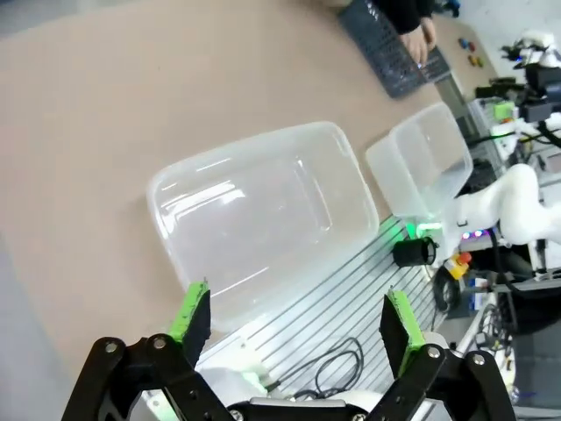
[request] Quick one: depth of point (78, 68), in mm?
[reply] 400
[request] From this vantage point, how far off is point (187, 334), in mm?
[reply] 105
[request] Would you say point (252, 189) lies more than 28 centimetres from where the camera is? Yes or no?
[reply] yes
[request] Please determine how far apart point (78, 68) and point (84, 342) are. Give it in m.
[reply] 0.415
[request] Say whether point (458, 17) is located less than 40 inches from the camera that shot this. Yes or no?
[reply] no
